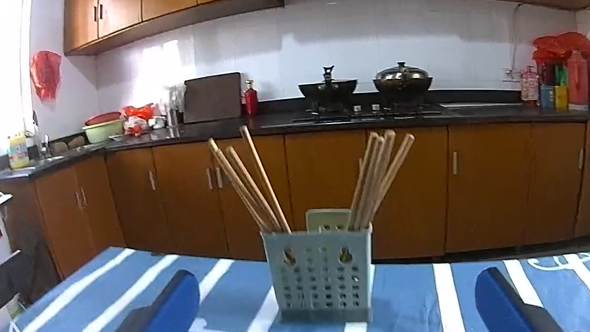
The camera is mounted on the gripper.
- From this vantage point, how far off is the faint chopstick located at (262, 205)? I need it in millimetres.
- 371 millimetres
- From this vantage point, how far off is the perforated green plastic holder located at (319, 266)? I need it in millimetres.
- 406 millimetres
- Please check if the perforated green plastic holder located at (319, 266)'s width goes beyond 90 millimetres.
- Yes
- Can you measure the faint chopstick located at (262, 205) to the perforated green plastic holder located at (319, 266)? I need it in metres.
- 0.107 metres
